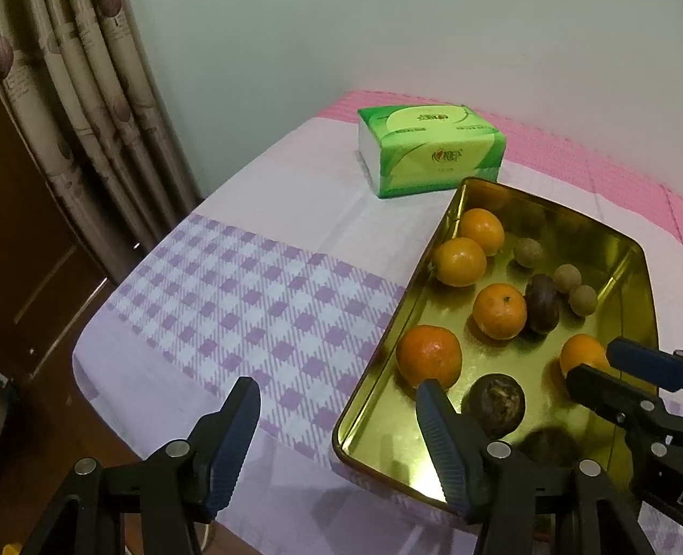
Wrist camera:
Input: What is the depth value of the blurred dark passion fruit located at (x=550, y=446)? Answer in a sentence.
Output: That's 159 mm.
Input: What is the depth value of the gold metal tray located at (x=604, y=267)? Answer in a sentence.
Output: That's 231 mm.
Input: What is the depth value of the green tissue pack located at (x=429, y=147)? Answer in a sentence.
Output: That's 281 mm.
